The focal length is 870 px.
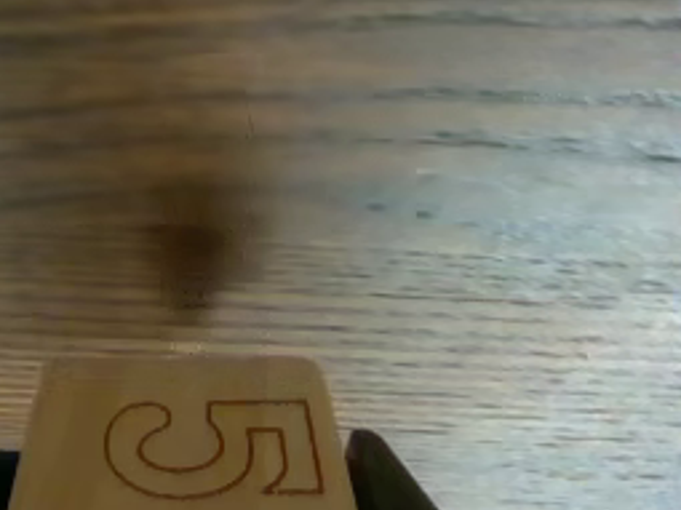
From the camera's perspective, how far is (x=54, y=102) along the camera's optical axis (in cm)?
9.0

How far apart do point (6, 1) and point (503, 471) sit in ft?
0.32

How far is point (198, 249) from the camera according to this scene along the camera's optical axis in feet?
0.34

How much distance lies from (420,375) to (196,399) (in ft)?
0.15

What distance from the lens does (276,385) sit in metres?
0.09

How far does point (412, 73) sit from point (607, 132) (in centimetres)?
2.4

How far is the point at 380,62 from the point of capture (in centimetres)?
9.4

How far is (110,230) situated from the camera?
101 millimetres

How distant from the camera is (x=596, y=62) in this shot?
0.10 metres

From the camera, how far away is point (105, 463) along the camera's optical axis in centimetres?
7.7

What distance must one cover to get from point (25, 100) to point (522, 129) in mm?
55

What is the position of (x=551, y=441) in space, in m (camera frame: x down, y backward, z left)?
(0.026, -0.135, -0.029)

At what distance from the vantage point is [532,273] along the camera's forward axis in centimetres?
11.5

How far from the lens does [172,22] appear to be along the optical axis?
8.7 cm

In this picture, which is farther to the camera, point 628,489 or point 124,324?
point 628,489

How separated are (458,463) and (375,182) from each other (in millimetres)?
52

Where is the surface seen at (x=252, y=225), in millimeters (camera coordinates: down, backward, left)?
(-4, -104, 11)

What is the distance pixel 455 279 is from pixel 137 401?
4.6 centimetres

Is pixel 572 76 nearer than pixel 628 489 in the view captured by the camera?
Yes

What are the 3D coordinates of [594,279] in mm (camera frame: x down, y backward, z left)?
(3, -117, -31)
